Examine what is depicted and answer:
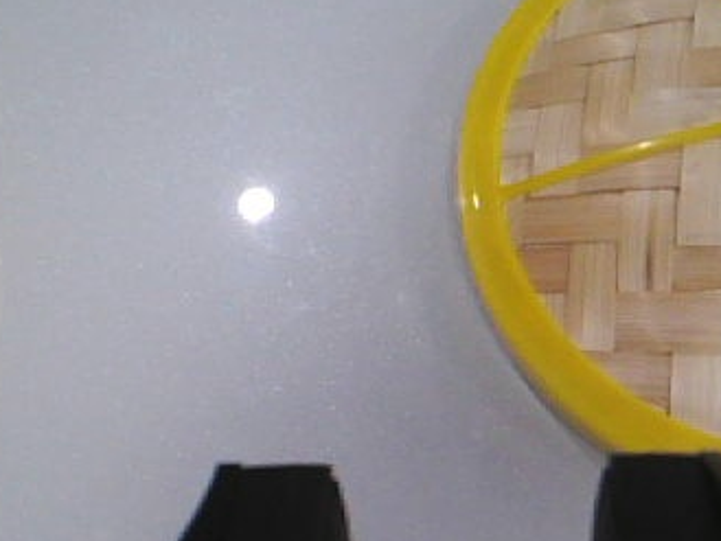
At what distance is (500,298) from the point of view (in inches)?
12.76

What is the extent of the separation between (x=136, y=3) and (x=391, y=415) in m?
0.196

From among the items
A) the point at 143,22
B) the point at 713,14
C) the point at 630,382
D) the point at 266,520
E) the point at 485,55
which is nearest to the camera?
the point at 266,520

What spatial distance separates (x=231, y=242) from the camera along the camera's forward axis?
372 mm

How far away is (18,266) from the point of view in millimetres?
384

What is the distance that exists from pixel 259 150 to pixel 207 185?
22 millimetres

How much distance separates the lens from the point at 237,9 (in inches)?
16.24

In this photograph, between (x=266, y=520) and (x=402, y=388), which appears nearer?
(x=266, y=520)

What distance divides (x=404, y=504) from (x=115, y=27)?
0.711 feet

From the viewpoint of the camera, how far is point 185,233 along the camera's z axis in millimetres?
377

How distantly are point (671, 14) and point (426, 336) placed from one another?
13.0 cm

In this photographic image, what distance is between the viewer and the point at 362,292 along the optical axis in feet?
1.163

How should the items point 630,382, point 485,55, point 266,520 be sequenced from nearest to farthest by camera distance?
point 266,520 < point 630,382 < point 485,55

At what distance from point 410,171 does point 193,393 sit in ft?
0.337

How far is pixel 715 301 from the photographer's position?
0.976 ft

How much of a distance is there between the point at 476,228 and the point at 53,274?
5.81 inches

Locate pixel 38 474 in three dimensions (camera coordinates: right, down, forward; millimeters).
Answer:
(-100, 63, 350)

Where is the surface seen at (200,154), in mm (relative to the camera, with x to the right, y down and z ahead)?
(-56, -41, 389)

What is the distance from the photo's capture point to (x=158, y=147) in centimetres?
39.3

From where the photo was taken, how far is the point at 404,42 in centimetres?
39.2

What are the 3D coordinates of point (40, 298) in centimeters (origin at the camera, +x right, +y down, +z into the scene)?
(-10.7, 0.9, 37.7)

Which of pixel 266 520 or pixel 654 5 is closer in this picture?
pixel 266 520
